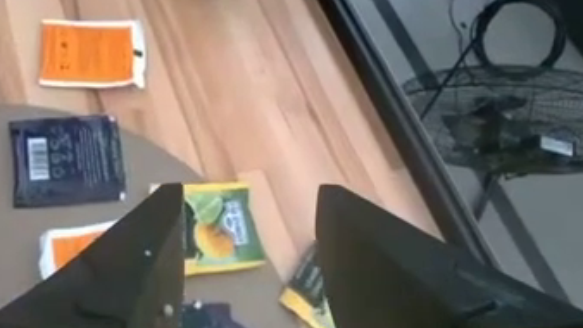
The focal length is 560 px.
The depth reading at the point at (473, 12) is 84.4 in.
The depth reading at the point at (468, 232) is 18.7 in.
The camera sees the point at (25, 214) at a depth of 13.5 in.
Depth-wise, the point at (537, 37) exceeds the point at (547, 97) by 34.1 in.
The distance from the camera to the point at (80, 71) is 15.9 in.
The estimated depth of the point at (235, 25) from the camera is 19.5 in.
